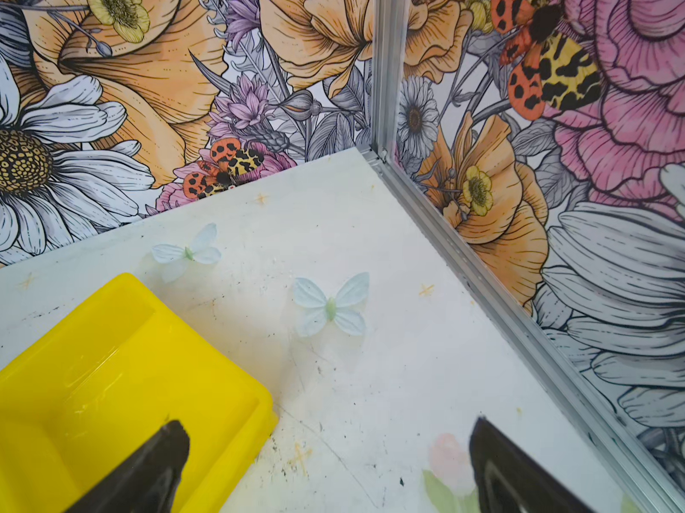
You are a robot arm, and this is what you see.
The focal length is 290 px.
(1) What distance is pixel (x=637, y=231) from the camera at? (in inches)
Solution: 10.3
(2) Is it pixel (x=31, y=399) or pixel (x=167, y=481) that's closer to the camera?
Solution: pixel (x=167, y=481)
(3) Find the depth of pixel (x=481, y=423). (in inches)
Solution: 3.5
(4) Depth check: which is nearer the camera, pixel (x=306, y=300) or pixel (x=236, y=110)?
Solution: pixel (x=306, y=300)
(5) How far is pixel (x=566, y=197) from where the picture was taken? (in inches)
Solution: 12.2
